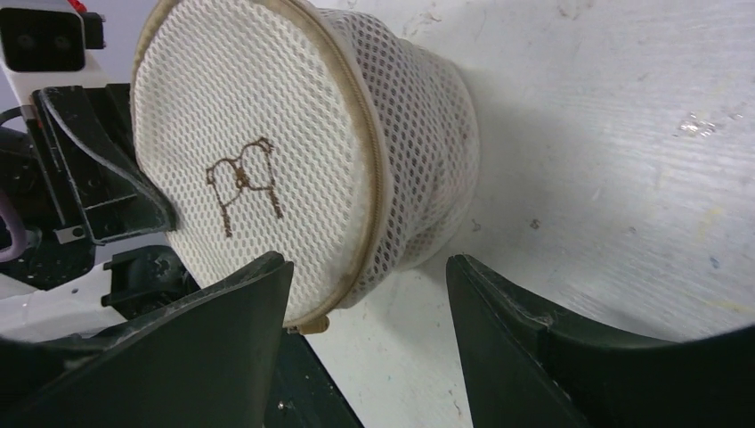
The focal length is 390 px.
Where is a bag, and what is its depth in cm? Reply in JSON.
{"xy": [307, 140], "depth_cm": 14.9}
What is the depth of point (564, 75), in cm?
18.8
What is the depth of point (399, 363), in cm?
26.6
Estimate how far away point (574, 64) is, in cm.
18.5
